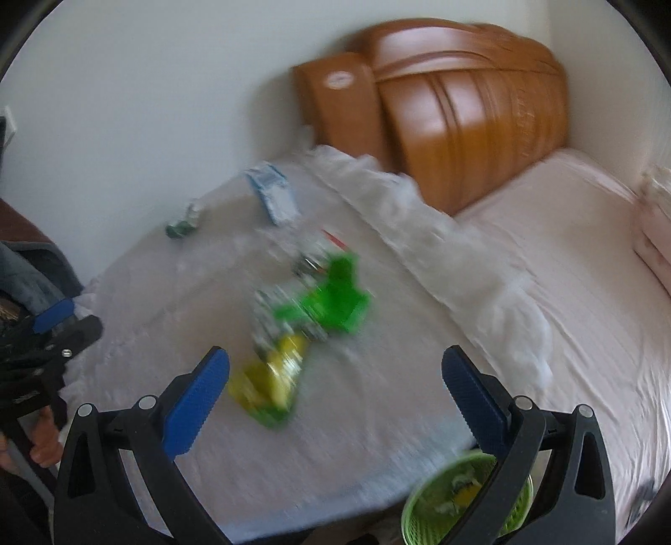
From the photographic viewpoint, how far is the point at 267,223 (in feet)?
1.255

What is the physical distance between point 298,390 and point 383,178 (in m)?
0.308

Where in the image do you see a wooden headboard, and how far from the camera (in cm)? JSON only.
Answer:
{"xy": [461, 109], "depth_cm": 50.2}

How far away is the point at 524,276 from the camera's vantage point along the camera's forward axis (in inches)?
8.38

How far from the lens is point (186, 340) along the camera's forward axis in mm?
287

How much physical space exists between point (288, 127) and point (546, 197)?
906 millimetres

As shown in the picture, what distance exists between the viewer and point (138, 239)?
1.611ft

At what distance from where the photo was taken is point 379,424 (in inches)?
7.61

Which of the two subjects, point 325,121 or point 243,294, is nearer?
point 243,294

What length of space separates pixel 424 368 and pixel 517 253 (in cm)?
59.4

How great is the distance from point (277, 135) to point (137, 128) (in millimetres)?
320

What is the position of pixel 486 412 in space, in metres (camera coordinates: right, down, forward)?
(0.051, 0.046, 0.068)

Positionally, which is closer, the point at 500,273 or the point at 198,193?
the point at 500,273

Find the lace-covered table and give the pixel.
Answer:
[369,424]

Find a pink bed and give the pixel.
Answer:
[579, 260]

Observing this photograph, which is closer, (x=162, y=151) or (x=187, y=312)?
(x=187, y=312)

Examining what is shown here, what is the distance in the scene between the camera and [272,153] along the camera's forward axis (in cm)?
53.9

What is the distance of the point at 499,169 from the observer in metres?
0.687

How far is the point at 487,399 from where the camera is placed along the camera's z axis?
2.73 inches

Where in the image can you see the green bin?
(466, 507)

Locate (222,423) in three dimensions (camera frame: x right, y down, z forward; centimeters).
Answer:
(-11.6, 15.1, 21.7)
